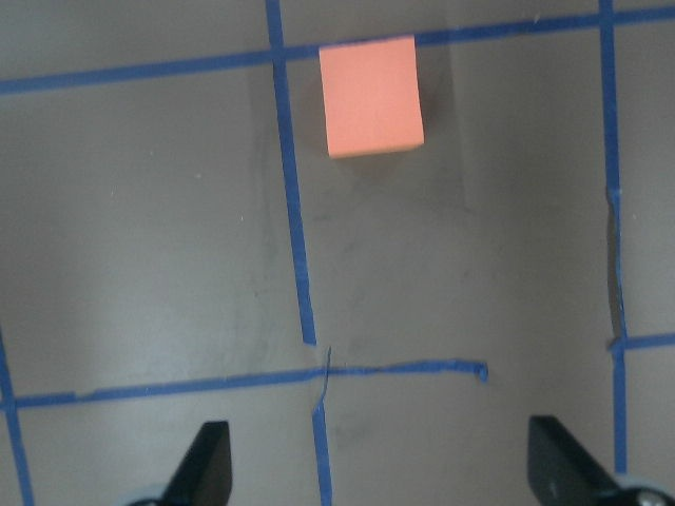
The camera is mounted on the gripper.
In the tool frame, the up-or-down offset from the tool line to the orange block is 15.1 cm up.
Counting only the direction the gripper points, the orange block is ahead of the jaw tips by 15.8 cm.
